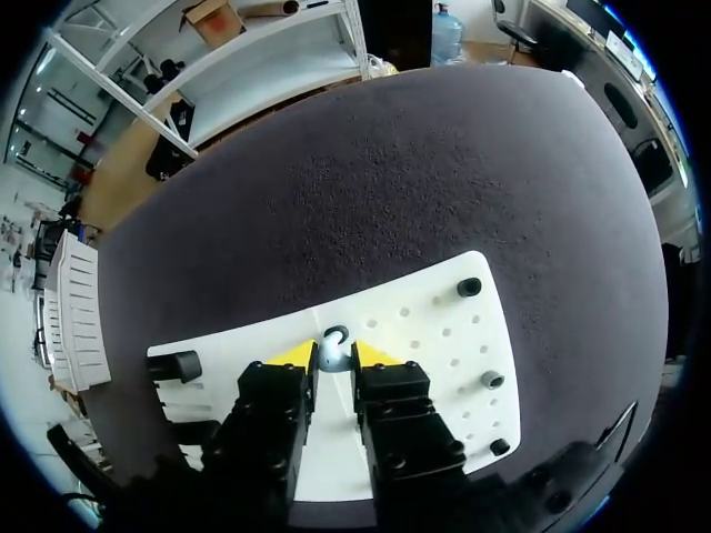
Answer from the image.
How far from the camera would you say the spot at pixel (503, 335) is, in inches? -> 4.5 in from the camera.
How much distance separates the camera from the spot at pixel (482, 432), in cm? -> Roughly 10.2 cm.
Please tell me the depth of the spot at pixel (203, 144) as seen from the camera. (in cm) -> It's about 119.3 cm away.
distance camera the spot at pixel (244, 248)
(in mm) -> Maybe 167 mm.
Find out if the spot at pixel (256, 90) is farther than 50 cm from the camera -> yes
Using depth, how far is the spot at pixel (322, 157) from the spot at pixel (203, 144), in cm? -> I'd say 149.5 cm.
